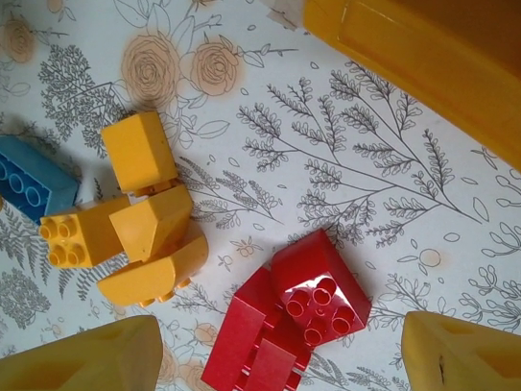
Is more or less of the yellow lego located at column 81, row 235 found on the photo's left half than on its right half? more
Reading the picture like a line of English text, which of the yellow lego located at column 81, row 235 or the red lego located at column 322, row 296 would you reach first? the yellow lego
